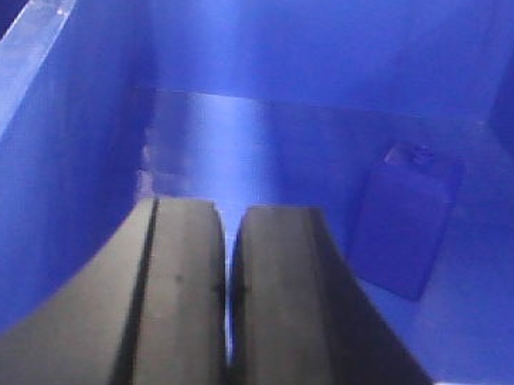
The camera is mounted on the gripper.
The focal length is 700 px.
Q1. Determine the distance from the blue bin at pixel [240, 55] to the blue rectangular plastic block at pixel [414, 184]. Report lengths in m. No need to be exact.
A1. 0.24m or so.

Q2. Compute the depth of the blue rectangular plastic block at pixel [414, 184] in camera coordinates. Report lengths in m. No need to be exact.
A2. Roughly 0.37m from the viewpoint.

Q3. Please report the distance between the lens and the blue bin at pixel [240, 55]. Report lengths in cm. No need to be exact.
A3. Estimated at 58cm.

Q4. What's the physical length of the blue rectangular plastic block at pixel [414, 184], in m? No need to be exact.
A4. About 0.08m.

